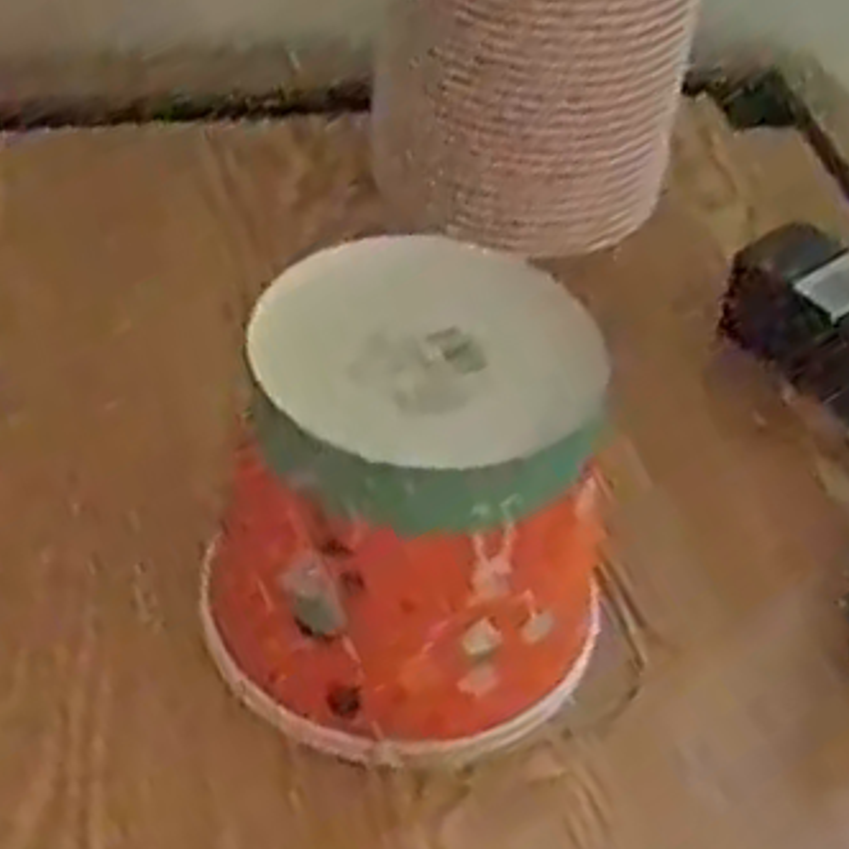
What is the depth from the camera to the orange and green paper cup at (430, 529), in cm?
60.4
